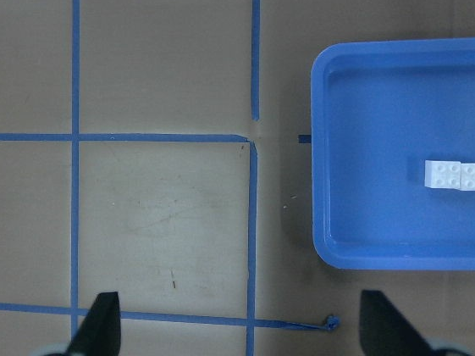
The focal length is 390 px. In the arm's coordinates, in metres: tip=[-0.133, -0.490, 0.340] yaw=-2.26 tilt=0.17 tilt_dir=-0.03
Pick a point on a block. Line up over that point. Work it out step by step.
Block: pixel (443, 174)
Going straight down, the gripper lands at: (251, 202)
Error right in the image: about 0.225 m
Error up in the image: about 0.034 m
Image right, in the arm's axes = (cos(yaw), sin(yaw)) = (cos(-2.26), sin(-2.26)) = (-0.636, -0.772)
Image up, in the arm's axes = (-sin(yaw), cos(yaw)) = (0.772, -0.636)
Move = error right * image right + error up * image up = 0.225 * (-0.636, -0.772) + 0.034 * (0.772, -0.636) = (-0.117, -0.195) m
New position = tip + move = (-0.133, -0.490) + (-0.117, -0.195) = (-0.250, -0.685) m
Length of the move = sqrt((-0.117)^2 + (-0.195)^2) = 0.227 m
Lined up before the move (within 0.02 m)? 0.227 >= 0.02, so no
